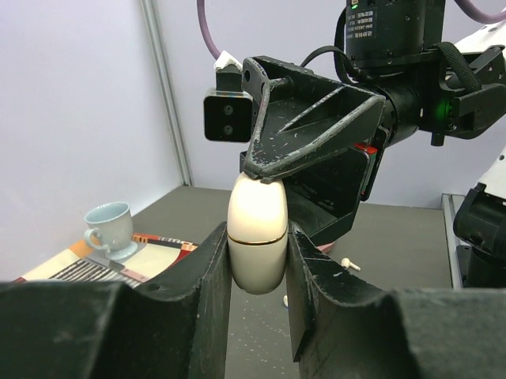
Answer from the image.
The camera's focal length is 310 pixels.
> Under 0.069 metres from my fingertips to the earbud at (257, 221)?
Yes.
